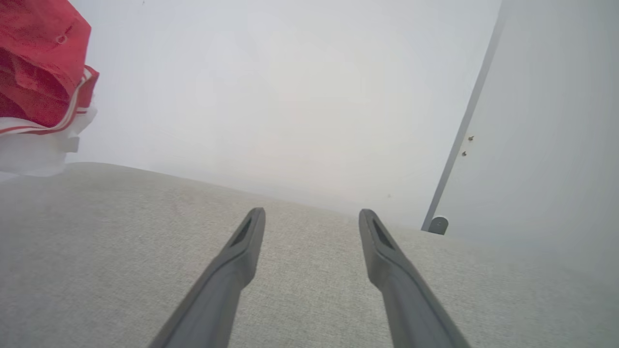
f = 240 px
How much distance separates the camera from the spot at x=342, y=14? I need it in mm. 456 millimetres.
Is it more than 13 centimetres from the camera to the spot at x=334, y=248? Yes.
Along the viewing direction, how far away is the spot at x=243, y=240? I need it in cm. 8.6 centimetres.
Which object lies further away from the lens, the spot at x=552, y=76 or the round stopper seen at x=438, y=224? The round stopper seen at x=438, y=224.
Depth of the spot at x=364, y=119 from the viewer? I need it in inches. 20.8 inches.
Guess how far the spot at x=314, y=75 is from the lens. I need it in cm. 51.4 centimetres.
